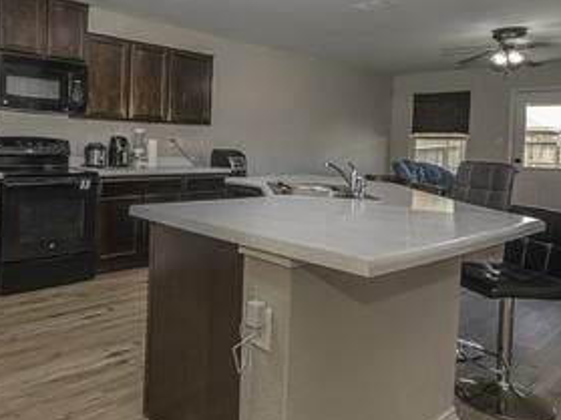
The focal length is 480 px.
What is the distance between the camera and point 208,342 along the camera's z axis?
5.71ft

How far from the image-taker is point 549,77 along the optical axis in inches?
283

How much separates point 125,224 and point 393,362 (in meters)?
2.86

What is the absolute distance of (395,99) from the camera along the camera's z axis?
8.72m

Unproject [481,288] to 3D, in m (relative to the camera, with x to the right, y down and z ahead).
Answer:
(0.87, 0.33, 2.52)

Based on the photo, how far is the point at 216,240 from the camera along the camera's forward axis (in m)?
1.67

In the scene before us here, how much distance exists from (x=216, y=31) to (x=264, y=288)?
4.48 meters

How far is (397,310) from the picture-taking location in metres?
1.90

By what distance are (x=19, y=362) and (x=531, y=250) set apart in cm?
270

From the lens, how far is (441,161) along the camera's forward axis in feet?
27.8

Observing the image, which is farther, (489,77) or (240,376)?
(489,77)

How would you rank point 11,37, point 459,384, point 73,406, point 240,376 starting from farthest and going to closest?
point 11,37 > point 459,384 > point 73,406 > point 240,376

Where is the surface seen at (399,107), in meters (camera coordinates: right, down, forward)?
(1.91, -1.83, 8.69)

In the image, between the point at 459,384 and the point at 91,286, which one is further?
the point at 91,286

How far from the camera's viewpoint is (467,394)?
2.66m

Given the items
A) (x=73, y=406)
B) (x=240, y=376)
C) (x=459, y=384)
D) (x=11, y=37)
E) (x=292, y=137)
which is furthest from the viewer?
(x=292, y=137)

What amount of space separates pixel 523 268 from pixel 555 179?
516 cm

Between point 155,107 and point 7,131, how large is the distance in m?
1.48

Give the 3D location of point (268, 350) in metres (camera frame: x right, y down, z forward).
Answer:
(-0.06, 0.40, 1.49)

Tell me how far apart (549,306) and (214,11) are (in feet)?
12.2

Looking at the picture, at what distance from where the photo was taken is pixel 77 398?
217cm

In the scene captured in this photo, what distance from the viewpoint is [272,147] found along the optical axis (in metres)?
6.58

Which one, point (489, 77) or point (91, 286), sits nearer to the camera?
point (91, 286)
